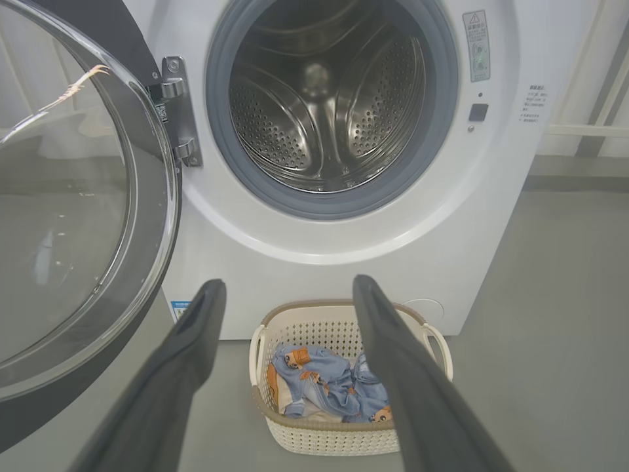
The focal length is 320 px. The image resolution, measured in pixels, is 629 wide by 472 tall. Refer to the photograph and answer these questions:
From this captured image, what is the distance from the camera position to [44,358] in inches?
9.01

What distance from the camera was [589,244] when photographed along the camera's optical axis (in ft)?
3.244

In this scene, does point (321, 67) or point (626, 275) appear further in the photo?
point (626, 275)

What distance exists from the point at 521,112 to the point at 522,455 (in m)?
0.498

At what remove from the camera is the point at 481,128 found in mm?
437

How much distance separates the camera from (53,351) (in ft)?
0.781

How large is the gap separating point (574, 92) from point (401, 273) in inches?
49.00

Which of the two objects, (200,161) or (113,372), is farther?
(113,372)

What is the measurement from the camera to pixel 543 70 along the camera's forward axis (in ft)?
1.264

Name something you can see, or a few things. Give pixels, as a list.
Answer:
- washing machine door (23, 216)

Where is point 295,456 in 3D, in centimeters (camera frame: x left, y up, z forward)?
(3.0, -32.9, 48.6)

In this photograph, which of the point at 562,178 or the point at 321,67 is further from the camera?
the point at 562,178

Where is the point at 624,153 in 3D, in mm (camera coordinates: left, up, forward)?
(-1369, 364, 1447)

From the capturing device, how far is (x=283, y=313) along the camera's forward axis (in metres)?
0.565

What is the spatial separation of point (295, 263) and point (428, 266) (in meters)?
0.220

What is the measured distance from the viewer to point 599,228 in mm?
1068

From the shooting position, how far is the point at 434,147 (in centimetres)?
45.1

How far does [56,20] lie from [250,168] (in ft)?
0.889
